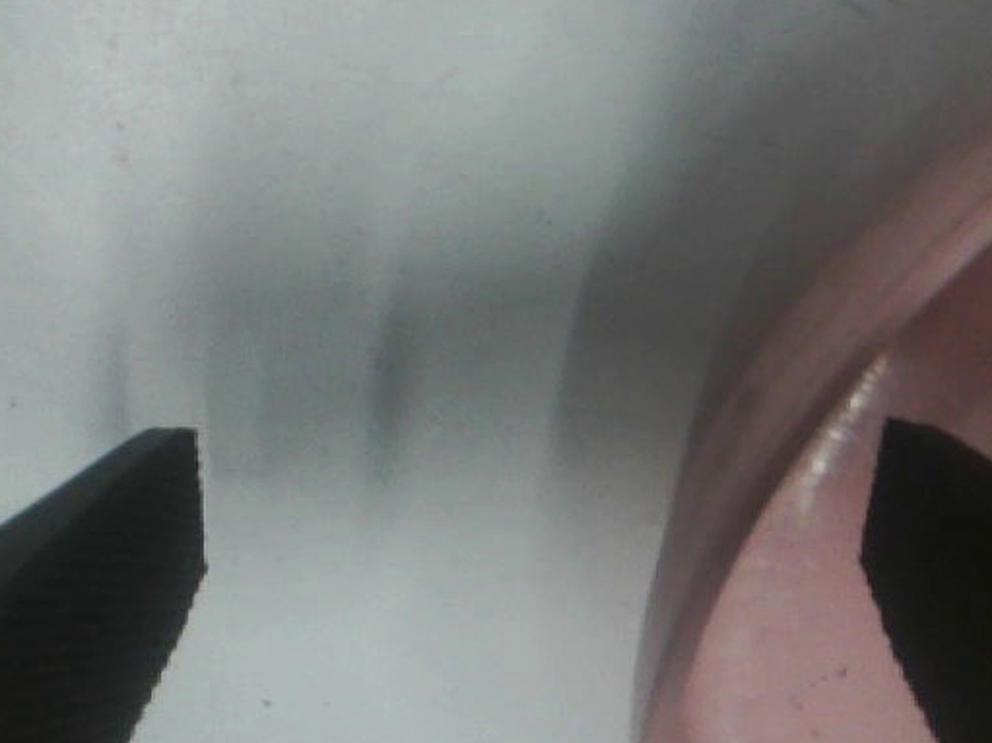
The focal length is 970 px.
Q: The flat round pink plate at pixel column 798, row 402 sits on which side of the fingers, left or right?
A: right
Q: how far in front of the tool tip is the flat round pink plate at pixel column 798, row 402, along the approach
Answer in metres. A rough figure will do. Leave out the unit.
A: 0.02
